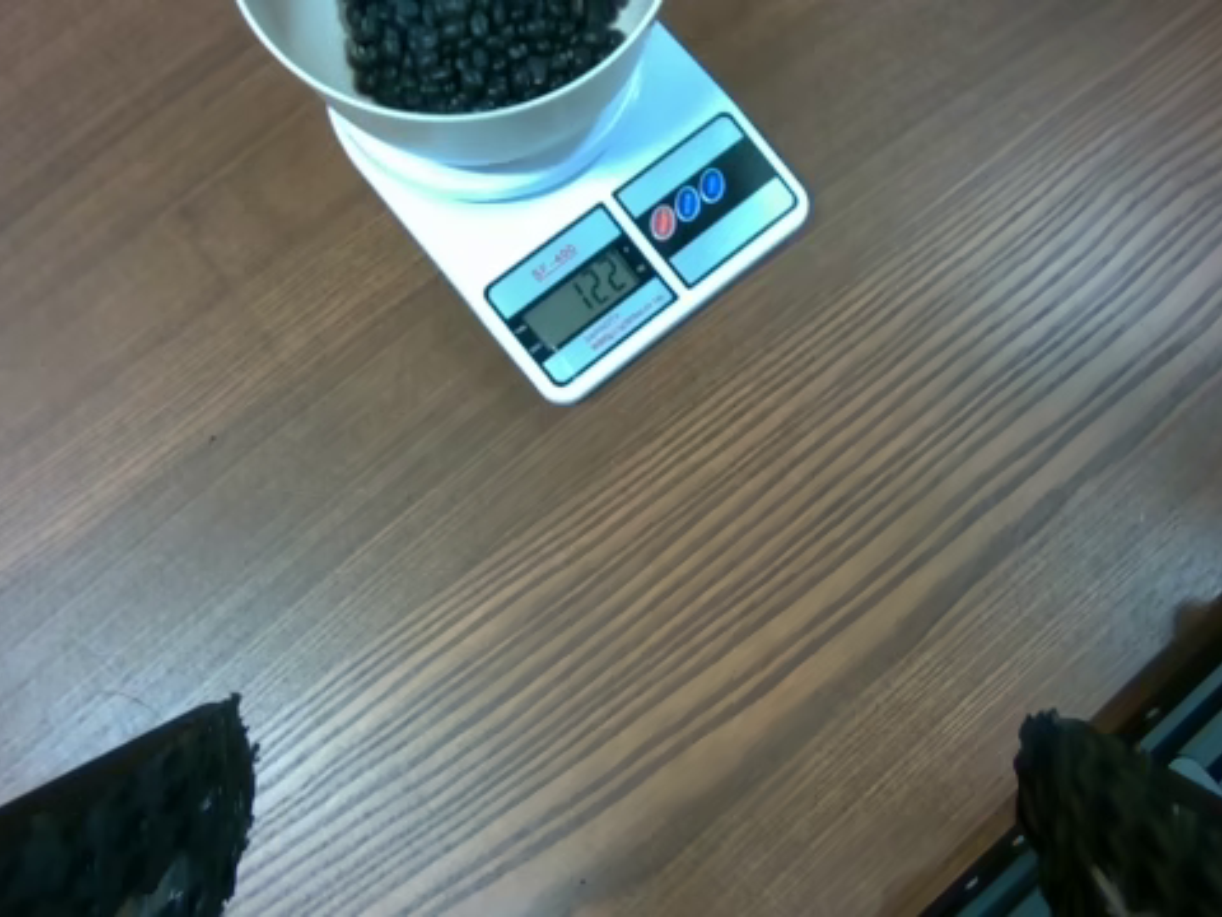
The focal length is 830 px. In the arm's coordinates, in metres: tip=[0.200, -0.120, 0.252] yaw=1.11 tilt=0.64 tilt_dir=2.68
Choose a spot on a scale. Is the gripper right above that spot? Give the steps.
Scale: pixel (599, 268)
Where the gripper would land: (647, 650)
Gap right in the image ≈ -0.023 m
Gap up in the image ≈ 0.166 m
Image right, in the arm's axes = (cos(yaw), sin(yaw)) = (cos(1.11), sin(1.11)) = (0.445, 0.896)
Image up, in the arm's axes = (-sin(yaw), cos(yaw)) = (-0.896, 0.445)
Move = gap right * image right + gap up * image up = -0.023 * (0.445, 0.896) + 0.166 * (-0.896, 0.445) = (-0.159, 0.053) m
New position = tip + move = (0.200, -0.120) + (-0.159, 0.053) = (0.041, -0.067) m
Distance to move = sqrt((-0.159)^2 + 0.053^2) = 0.168 m
Lined up (within 0.02 m)? 0.168 >= 0.02, so no
